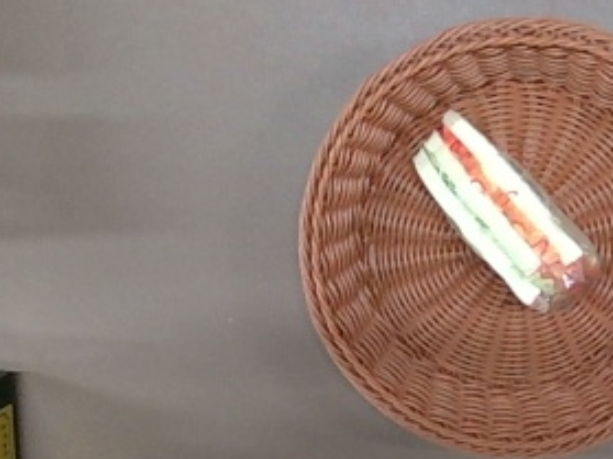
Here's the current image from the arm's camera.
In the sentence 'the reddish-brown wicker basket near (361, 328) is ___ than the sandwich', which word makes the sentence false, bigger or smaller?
smaller
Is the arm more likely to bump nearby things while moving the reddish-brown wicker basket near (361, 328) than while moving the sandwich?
yes
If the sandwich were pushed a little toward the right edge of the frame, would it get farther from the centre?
yes
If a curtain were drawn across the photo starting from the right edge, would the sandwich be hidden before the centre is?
yes
